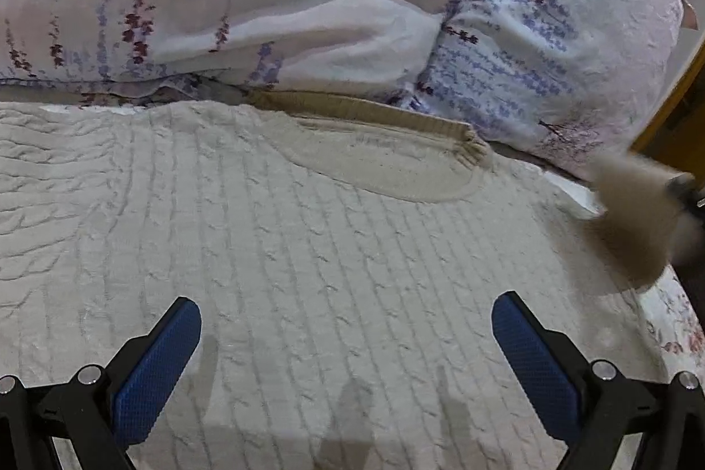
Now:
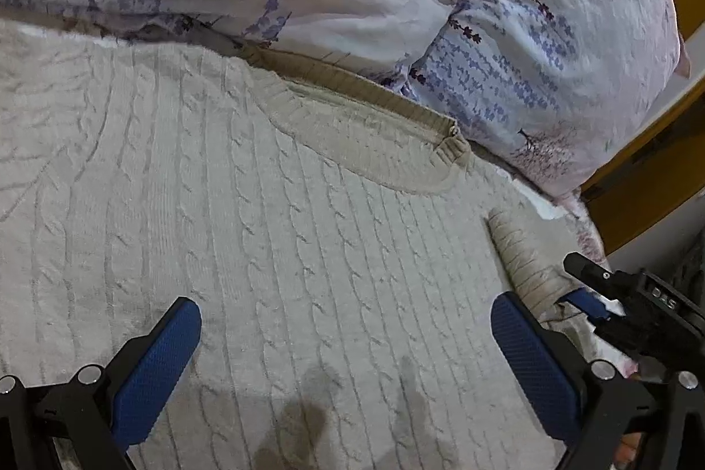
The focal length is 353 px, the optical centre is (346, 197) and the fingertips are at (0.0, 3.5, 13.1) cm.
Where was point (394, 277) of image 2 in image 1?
[421, 285]
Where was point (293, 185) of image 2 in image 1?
[310, 211]
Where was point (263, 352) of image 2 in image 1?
[290, 365]
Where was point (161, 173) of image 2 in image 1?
[186, 217]
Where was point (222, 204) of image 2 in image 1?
[243, 236]
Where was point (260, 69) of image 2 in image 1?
[268, 111]
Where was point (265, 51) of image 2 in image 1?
[270, 94]
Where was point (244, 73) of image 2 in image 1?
[253, 118]
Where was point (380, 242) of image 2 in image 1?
[404, 253]
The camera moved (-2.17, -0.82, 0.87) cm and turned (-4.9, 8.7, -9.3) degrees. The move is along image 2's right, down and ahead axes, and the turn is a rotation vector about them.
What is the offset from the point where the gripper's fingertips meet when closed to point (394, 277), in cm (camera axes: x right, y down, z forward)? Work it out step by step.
In image 1: (421, 285)
Lens distortion: small
Corrected for the turn = (421, 285) rotated by (4.9, -8.7, 9.3) degrees = (354, 259)
Parallax in x = 354 − 394 = -40 px
Pixels from centre = 354 − 346 = 8 px
Depth = (focal length × move right − pixels from centre × move ahead) ÷ parallax = (353 × (-2.17) − 8 × 0.87) ÷ (-40) = (-766.01 − 6.96) ÷ (-40) = -772.97 ÷ (-40) = 19.3 cm
Right of the camera = (x − centre x) × depth ÷ focal length = (394 − 346) × 19.3 ÷ 353 = 2.6 cm
Down from the camera = (y − centre y) × depth ÷ focal length = (277 − 197) × 19.3 ÷ 353 = 4.4 cm
Offset = (right, down, depth) − fingertips = (2.6, 4.4, 19.3) − (0.0, 3.5, 13.1) = (2.6, 0.9, 6.2) cm
If I closed now, would that point be between the fingertips? no
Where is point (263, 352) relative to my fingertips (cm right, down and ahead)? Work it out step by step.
In image 1: (290, 365)
Lens distortion: large, but it has little effect on this depth
Corrected for the turn = (290, 365) rotated by (4.9, -8.7, 9.3) degrees = (212, 320)
Parallax in x = 212 − 263 = -51 px
Pixels from centre = 212 − 346 = -134 px
Depth = (focal length × move right − pixels from centre × move ahead) ÷ parallax = (353 × (-2.17) − (-134) × 0.87) ÷ (-51) = (-766.01 − (-116.58)) ÷ (-51) = -649.43 ÷ (-51) = 12.7 cm
Right of the camera ≈ -3.3 cm
Down from the camera ≈ 6.1 cm
Offset = (right, down, depth) − fingertips = (-3.3, 6.1, 12.7) − (0.0, 3.5, 13.1) = (-3.3, 2.6, -0.4) cm
If I closed now, would that point be between the fingertips? no
